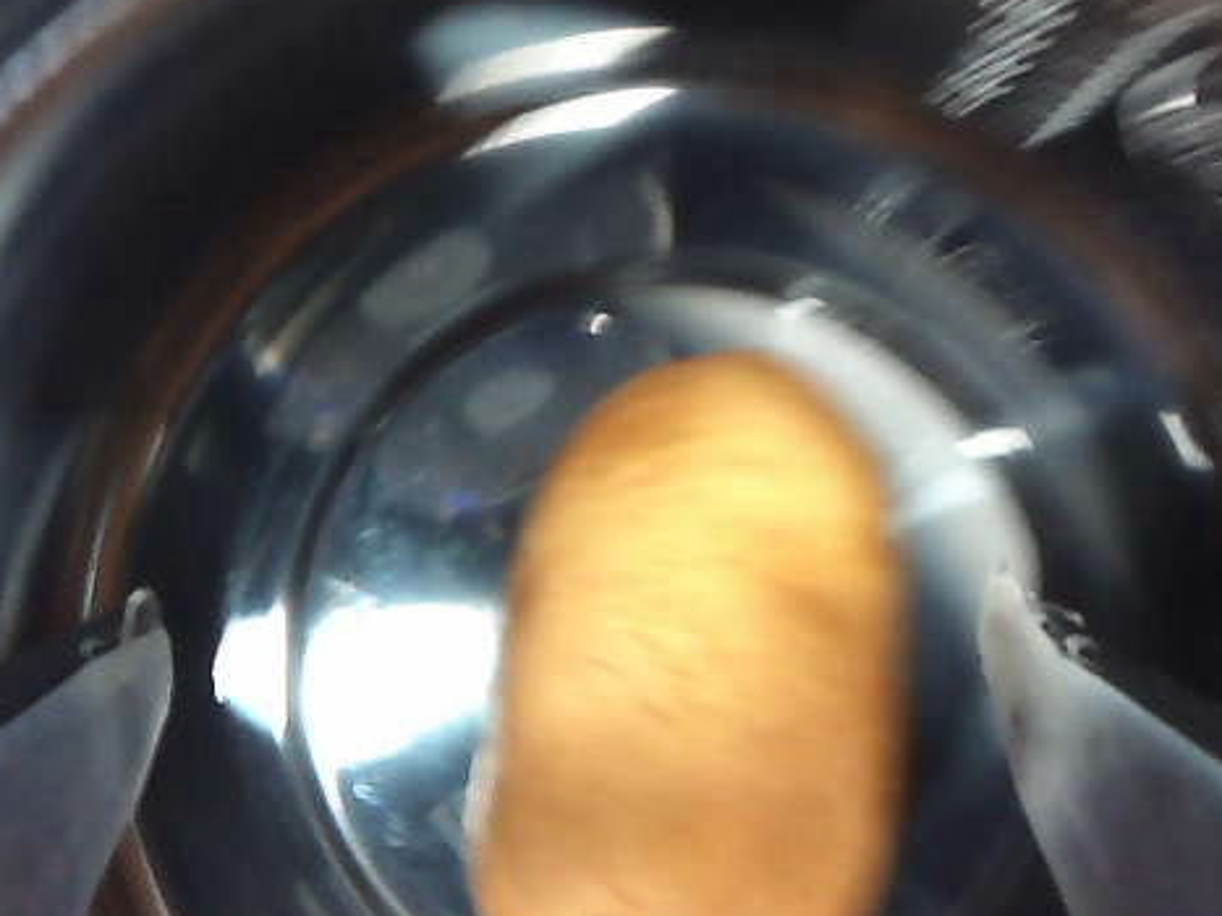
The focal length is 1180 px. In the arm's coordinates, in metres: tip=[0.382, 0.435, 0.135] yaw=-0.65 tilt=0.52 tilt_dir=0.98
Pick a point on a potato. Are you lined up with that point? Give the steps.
Potato: pixel (697, 668)
Spot straight below the gripper: (587, 623)
Offset right in the image ≈ 0.014 m
Offset up in the image ≈ -0.005 m
Image right, in the arm's axes = (cos(yaw), sin(yaw)) = (cos(-0.65), sin(-0.65)) = (0.796, -0.605)
Image up, in the arm's axes = (-sin(yaw), cos(yaw)) = (0.605, 0.796)
Move = offset right · image right + offset up · image up = 0.014 · (0.796, -0.605) + (-0.005) · (0.605, 0.796) = (0.008, -0.012) m
Goal = tip + move = (0.382, 0.435) + (0.008, -0.012) = (0.390, 0.423) m
Distance to move = √(0.008² + (-0.012)²) = 0.014 m
Lined up (within 0.02 m)? 0.014 < 0.02, so yes
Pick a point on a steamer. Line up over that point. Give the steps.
Steamer: pixel (45, 299)
Spot straight below the gripper: (587, 623)
Offset right in the image ≈ -0.073 m
Offset up in the image ≈ 0.042 m
Image right, in the arm's axes = (cos(yaw), sin(yaw)) = (cos(-0.65), sin(-0.65)) = (0.796, -0.605)
Image up, in the arm's axes = (-sin(yaw), cos(yaw)) = (0.605, 0.796)
Move = offset right · image right + offset up · image up = -0.073 · (0.796, -0.605) + 0.042 · (0.605, 0.796) = (-0.033, 0.078) m
Goal = tip + move = (0.382, 0.435) + (-0.033, 0.078) = (0.349, 0.513) m
Distance to move = √((-0.033)² + 0.078²) = 0.085 m
Lined up before moving (within 0.02 m)? 0.085 ≥ 0.02, so no
